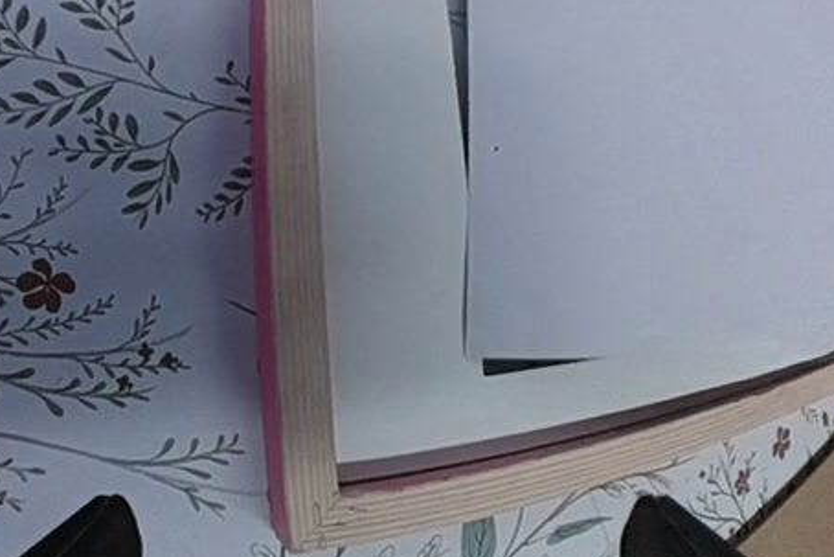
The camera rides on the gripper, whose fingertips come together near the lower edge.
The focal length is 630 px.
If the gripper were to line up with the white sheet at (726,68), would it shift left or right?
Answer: The white sheet at (726,68)? right.
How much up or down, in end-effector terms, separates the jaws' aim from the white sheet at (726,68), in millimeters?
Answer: Estimate: 54 millimeters up.
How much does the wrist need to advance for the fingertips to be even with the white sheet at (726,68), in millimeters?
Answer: Approximately 124 millimeters.
